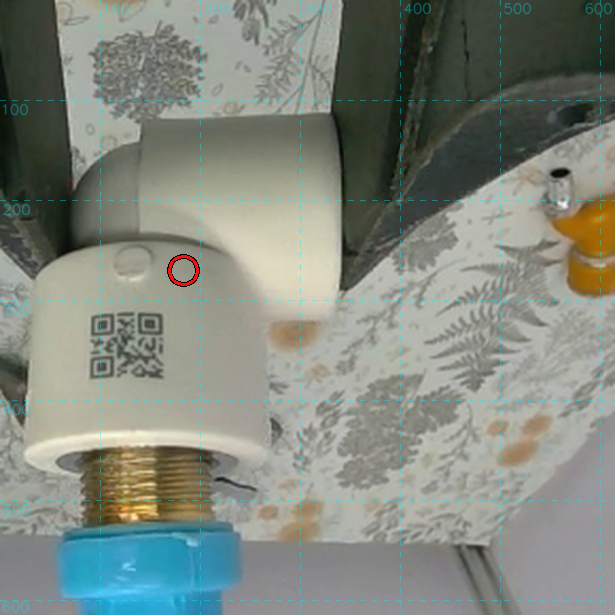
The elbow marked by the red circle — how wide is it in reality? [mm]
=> Roughly 47 mm.
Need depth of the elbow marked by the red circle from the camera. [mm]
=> Roughly 119 mm.
